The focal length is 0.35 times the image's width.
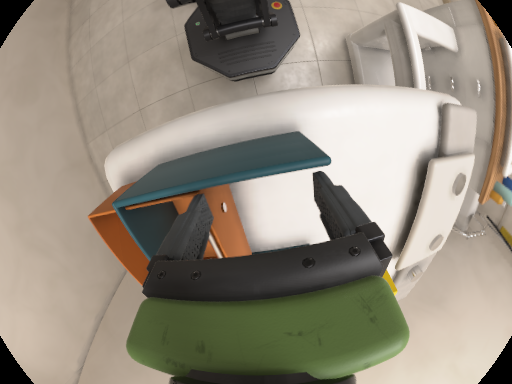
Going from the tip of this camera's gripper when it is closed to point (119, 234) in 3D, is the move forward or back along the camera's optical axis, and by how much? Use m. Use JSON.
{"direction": "forward", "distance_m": 0.082}

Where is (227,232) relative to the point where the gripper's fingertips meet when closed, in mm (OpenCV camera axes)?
(-38, 45, 57)

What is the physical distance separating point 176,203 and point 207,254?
125 mm

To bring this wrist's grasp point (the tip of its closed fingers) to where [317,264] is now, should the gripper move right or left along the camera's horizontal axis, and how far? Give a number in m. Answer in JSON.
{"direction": "right", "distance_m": 0.018}

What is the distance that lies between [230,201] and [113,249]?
0.217 m

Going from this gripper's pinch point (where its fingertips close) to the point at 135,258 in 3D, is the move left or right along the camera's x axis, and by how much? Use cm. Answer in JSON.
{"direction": "left", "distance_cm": 22.7}

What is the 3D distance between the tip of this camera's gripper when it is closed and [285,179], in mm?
118

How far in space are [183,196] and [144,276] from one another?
0.803ft

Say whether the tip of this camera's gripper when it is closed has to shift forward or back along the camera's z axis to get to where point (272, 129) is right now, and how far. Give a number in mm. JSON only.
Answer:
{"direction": "forward", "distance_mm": 73}

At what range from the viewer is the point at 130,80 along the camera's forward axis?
0.839 m

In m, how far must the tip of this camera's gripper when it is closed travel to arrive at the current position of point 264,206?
0.134

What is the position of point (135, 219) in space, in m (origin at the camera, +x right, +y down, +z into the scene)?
(-0.146, 0.033, 0.179)

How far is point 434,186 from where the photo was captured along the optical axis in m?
0.202

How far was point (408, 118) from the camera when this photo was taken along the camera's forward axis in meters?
0.199

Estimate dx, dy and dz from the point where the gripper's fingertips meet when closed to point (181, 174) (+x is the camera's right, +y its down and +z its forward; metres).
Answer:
(-0.077, -0.021, 0.010)

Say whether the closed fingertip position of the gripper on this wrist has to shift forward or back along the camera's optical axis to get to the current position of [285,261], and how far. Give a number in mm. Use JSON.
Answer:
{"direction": "back", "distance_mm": 93}

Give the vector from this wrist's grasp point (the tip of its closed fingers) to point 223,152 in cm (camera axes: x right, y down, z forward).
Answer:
(-4.1, -5.0, 4.7)

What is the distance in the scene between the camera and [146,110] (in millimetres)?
958

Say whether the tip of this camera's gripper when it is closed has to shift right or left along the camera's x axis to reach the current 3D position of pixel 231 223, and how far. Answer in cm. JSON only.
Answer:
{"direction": "left", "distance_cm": 3.6}

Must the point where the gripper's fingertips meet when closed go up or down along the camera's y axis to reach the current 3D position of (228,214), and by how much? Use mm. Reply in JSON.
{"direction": "down", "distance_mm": 25}
